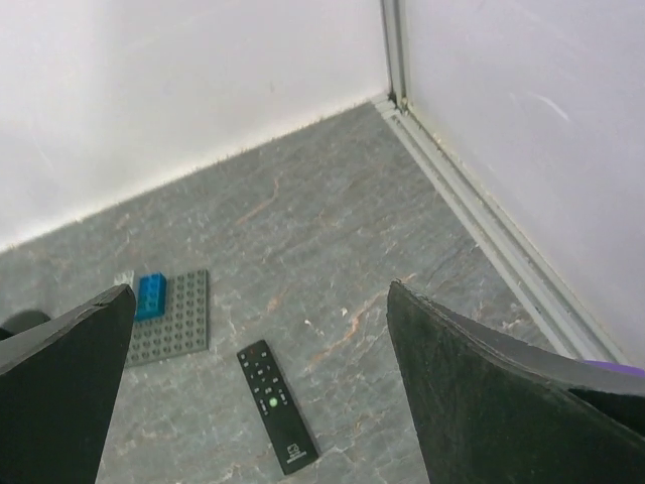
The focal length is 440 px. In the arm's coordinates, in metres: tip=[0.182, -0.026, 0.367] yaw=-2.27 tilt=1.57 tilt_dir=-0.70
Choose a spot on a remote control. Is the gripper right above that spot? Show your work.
Remote control: pixel (290, 438)
Going straight down, the gripper lands: below the picture
Error right in the picture: about -0.089 m
Error up in the picture: about 0.052 m
Picture right, in the arm's axes = (cos(yaw), sin(yaw)) = (cos(-2.27), sin(-2.27)) = (-0.644, -0.765)
Picture up, in the arm's axes = (-sin(yaw), cos(yaw)) = (0.765, -0.644)
Move = error right * picture right + error up * picture up = -0.089 * (-0.644, -0.765) + 0.052 * (0.765, -0.644) = (0.097, 0.035) m
Goal = tip + move = (0.182, -0.026) + (0.097, 0.035) = (0.279, 0.009) m
Length of the move = sqrt(0.097^2 + 0.035^2) = 0.103 m
Lined up (within 0.02 m)? 0.103 >= 0.02, so no
